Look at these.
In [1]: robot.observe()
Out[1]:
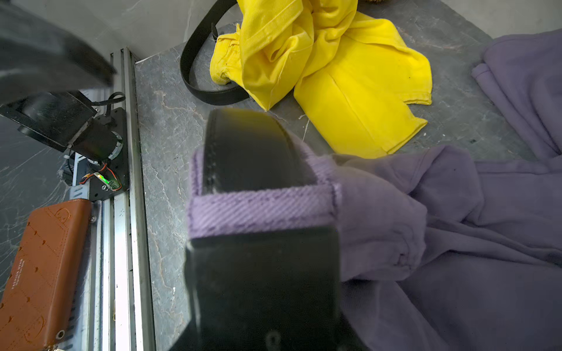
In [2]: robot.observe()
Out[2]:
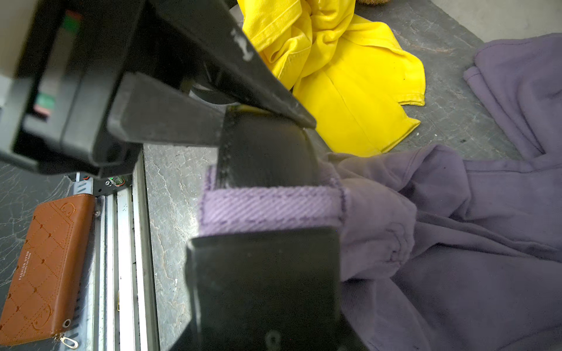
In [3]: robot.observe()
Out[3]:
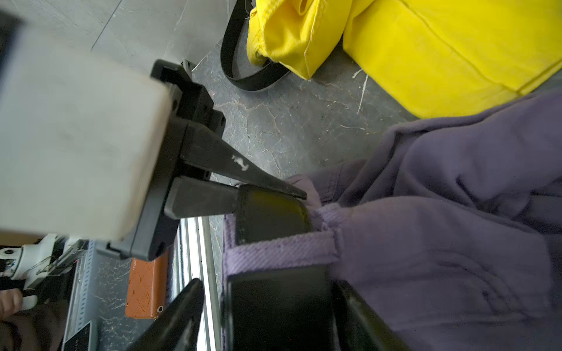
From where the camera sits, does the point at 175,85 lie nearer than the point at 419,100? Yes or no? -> yes
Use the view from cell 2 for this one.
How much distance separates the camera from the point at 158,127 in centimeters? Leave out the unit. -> 7.4
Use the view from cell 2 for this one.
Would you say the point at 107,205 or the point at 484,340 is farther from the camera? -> point at 107,205
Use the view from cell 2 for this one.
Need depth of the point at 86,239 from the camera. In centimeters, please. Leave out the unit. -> 32.6
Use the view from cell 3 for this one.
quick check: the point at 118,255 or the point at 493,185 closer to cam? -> point at 118,255
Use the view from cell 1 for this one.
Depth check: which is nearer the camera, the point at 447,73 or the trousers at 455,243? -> trousers at 455,243
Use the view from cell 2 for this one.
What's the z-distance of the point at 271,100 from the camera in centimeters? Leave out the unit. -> 8.3
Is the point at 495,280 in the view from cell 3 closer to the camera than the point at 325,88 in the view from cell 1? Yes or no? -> yes
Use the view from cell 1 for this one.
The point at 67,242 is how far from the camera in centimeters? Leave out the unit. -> 30.2
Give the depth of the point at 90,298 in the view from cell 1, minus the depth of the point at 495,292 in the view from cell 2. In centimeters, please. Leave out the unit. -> 7.6
